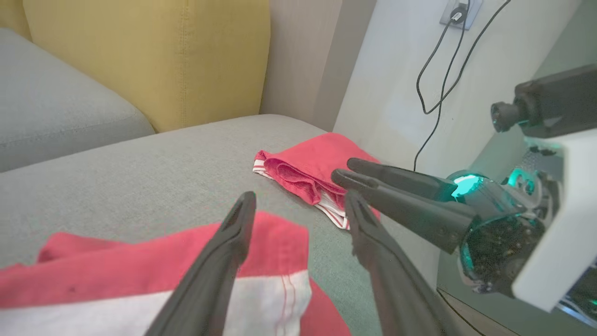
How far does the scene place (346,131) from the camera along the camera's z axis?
0.923 meters

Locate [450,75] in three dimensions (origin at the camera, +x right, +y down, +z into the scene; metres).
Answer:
(0.475, -0.320, 0.693)

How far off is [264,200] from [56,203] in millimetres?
232

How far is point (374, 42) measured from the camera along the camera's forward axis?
2.486 feet

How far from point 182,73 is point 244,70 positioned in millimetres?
164

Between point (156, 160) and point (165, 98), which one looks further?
point (165, 98)

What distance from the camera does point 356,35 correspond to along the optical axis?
703 millimetres

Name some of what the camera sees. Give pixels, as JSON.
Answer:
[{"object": "garment", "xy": [140, 275]}, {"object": "hanging cable", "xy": [426, 63]}]

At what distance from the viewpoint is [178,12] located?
1.486 feet

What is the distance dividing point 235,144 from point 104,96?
1.485ft

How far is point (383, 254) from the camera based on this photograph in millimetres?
73

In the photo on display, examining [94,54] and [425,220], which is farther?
[94,54]

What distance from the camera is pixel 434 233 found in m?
0.122

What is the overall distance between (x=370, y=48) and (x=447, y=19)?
230mm

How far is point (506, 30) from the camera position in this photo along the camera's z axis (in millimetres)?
586

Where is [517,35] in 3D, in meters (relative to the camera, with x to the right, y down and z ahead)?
(0.593, -0.387, 0.579)

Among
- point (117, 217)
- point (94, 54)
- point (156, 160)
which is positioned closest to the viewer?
point (117, 217)

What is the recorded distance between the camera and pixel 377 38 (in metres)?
0.751
